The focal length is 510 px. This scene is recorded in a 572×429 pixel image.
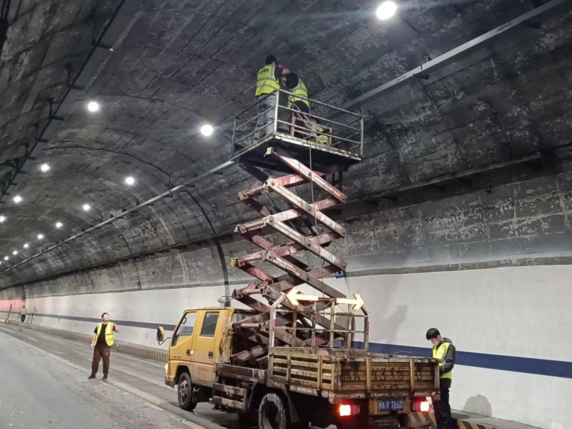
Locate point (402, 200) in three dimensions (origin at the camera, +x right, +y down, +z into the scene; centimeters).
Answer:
(251, -31, 1101)

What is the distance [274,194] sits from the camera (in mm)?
14325

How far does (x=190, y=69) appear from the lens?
1112 centimetres

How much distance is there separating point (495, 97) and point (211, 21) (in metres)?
5.21

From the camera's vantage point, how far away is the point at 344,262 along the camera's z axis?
12996mm

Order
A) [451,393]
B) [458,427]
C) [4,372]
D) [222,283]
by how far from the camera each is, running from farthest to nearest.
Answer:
[222,283] > [4,372] > [451,393] > [458,427]

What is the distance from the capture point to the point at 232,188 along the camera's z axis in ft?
49.9

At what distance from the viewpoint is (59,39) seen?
28.7ft

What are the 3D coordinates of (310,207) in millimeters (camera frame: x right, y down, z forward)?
(461, -122, 9514)

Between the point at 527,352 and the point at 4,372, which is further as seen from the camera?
the point at 4,372

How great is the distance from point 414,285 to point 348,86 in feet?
14.1

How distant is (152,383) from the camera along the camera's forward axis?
12.8 meters

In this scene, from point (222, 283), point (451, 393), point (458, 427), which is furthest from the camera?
point (222, 283)

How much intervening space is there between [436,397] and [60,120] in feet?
33.2

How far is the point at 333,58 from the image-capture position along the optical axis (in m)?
9.75

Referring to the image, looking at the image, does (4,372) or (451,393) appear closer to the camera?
(451,393)

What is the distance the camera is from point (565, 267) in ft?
27.0

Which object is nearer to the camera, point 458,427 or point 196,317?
point 458,427

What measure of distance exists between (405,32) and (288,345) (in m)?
5.54

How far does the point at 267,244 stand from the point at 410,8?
4.77 metres

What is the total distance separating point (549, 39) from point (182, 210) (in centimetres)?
1333

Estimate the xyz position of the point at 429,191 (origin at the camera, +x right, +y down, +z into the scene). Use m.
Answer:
(2.90, -0.46, 10.38)

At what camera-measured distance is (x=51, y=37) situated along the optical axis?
8.49 m
